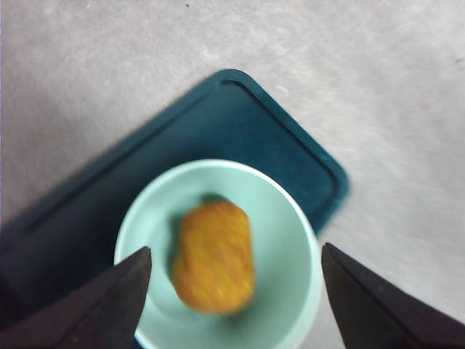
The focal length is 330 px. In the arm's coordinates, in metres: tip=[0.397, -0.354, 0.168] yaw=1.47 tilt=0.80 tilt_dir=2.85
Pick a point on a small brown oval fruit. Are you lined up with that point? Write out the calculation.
Small brown oval fruit: pixel (213, 274)
Where the gripper would land, going straight down: (211, 281)
Offset right in the picture ~ 0.001 m
Offset up in the picture ~ 0.005 m
Picture right, in the arm's axes = (cos(yaw), sin(yaw)) = (cos(1.47), sin(1.47)) = (0.101, 0.995)
Picture up, in the arm's axes = (-sin(yaw), cos(yaw)) = (-0.995, 0.101)
Move = offset right * picture right + offset up * picture up = 0.001 * (0.101, 0.995) + 0.005 * (-0.995, 0.101) = (-0.005, 0.002) m
New position = tip + move = (0.397, -0.354) + (-0.005, 0.002) = (0.392, -0.352) m
Distance to move = sqrt((-0.005)**2 + 0.002**2) = 0.005 m
Lined up (within 0.02 m)? 0.005 < 0.02, so yes
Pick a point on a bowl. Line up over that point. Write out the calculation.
Bowl: pixel (277, 320)
Where the gripper would land, going straight down: (211, 281)
Offset right in the picture ~ 0.042 m
Offset up in the picture ~ -0.021 m
Picture right, in the arm's axes = (cos(yaw), sin(yaw)) = (cos(1.47), sin(1.47)) = (0.101, 0.995)
Picture up, in the arm's axes = (-sin(yaw), cos(yaw)) = (-0.995, 0.101)
Move = offset right * picture right + offset up * picture up = 0.042 * (0.101, 0.995) + (-0.021) * (-0.995, 0.101) = (0.025, 0.040) m
New position = tip + move = (0.397, -0.354) + (0.025, 0.040) = (0.422, -0.314) m
Distance to move = sqrt(0.025**2 + 0.040**2) = 0.047 m
Lined up already (within 0.02 m)? 0.047 >= 0.02, so no
